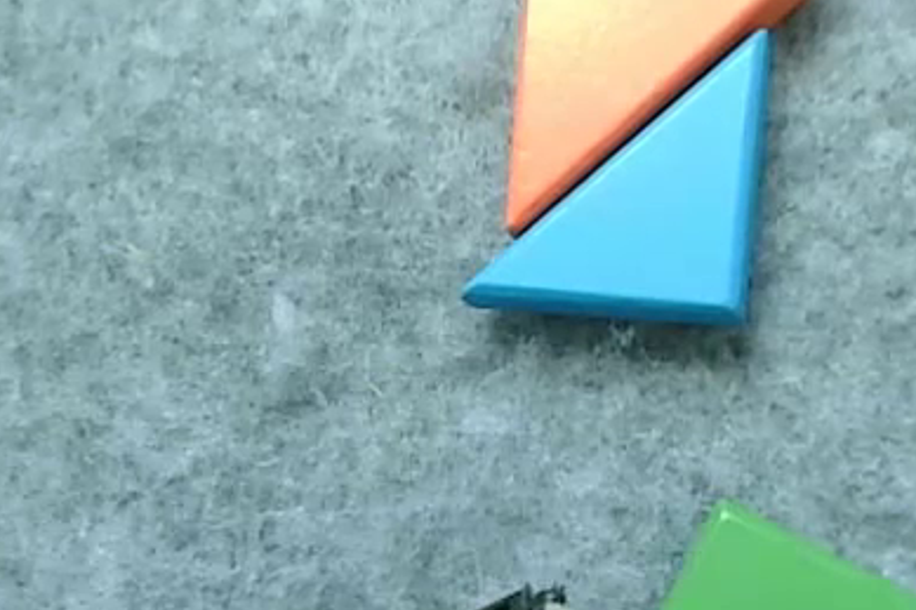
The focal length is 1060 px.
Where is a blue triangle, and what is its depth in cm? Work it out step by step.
Pixel: (651, 241)
Opposite edges: (611, 160), (745, 315)
Size in pixels = sqrt((745 - 611)**2 + (315 - 160)**2) = 205 px
True size ~ 2.5 cm
Distance = focal length * true size / size in pixels = 1060 * 2.5 / 205 = 12.9 cm
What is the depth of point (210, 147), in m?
0.144
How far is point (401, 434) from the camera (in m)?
0.138
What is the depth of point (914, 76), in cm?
12.9
